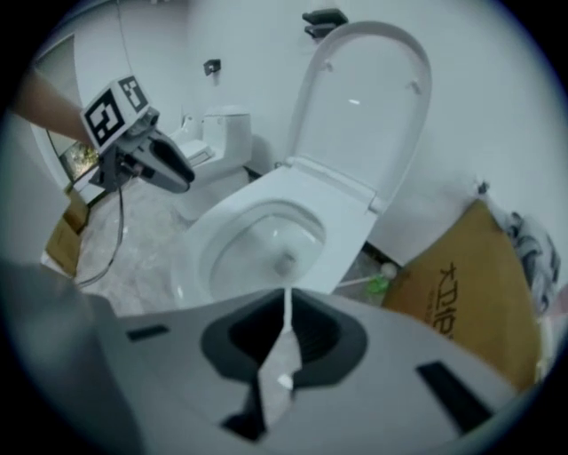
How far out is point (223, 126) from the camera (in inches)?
24.07

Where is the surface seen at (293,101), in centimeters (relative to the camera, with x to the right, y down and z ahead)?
(2.7, -67.1, 58.3)

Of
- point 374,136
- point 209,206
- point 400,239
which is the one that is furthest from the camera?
point 209,206

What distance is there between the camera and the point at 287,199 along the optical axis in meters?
0.38

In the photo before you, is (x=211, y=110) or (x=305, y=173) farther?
(x=211, y=110)

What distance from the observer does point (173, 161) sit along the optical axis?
0.603ft

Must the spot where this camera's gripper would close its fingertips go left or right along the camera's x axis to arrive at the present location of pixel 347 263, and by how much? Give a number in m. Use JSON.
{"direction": "right", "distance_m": 0.127}

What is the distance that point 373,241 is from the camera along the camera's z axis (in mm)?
706

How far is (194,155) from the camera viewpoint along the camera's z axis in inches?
23.04

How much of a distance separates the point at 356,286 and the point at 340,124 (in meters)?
0.76

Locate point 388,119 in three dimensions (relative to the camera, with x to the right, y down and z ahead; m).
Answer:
(0.264, -0.277, 0.249)

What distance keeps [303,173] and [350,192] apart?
0.17 metres

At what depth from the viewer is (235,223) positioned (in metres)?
0.34

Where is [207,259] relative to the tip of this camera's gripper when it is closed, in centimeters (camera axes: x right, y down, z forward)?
(-17.6, 2.8, 16.3)

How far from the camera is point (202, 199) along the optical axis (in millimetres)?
835

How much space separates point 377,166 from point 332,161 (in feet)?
0.47

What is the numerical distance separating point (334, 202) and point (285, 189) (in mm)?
148

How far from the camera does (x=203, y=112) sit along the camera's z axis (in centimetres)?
125.6

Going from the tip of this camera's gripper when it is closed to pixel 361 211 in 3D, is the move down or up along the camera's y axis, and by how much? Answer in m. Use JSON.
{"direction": "up", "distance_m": 0.090}

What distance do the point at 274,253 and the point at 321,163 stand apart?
398 mm

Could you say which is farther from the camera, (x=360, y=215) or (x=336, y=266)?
(x=360, y=215)

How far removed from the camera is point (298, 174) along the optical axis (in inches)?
17.58

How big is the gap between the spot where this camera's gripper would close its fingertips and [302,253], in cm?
41.2

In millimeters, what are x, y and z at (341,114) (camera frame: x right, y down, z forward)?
(158, -330, 319)

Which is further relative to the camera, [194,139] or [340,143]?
[194,139]

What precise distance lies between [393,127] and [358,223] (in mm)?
279

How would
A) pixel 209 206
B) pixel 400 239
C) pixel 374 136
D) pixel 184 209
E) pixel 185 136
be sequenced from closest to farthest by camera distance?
pixel 374 136, pixel 400 239, pixel 184 209, pixel 209 206, pixel 185 136
